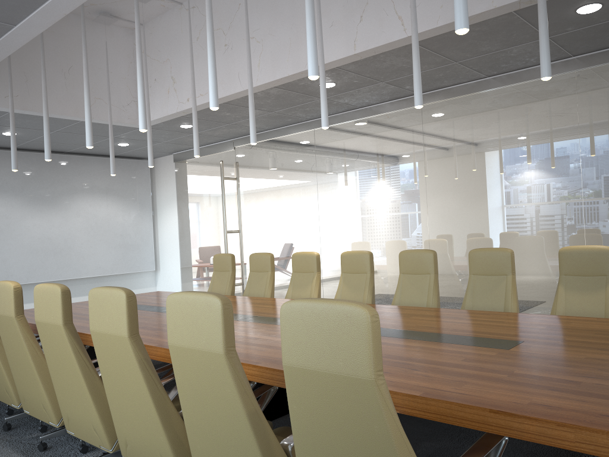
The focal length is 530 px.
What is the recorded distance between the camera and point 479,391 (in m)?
2.38

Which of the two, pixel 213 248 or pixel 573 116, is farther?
pixel 213 248

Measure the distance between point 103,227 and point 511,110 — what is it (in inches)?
323

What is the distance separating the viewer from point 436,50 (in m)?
5.59

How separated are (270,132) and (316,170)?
1.25 metres

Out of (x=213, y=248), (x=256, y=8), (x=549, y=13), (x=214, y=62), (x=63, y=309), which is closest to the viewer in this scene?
(x=63, y=309)

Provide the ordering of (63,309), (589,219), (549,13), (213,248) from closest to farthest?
1. (63,309)
2. (549,13)
3. (589,219)
4. (213,248)

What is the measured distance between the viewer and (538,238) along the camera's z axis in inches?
254

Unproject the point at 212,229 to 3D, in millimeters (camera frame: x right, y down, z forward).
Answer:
(-1853, 30, 10637)

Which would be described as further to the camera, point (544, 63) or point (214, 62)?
point (214, 62)

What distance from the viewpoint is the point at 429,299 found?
539cm

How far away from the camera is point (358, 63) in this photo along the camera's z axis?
5912 millimetres

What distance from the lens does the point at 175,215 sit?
37.8 feet

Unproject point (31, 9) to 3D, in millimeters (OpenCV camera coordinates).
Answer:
(-2127, -1704, 4113)

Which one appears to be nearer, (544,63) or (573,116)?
(544,63)

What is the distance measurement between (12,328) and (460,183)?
547cm

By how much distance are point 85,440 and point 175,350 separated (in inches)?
66.7

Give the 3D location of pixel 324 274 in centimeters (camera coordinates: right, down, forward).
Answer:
(33, 76, 873)

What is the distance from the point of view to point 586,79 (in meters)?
6.04

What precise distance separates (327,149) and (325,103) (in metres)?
3.61

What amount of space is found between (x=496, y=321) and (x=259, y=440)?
2388mm

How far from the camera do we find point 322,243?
8.73 metres

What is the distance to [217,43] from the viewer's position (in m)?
7.01
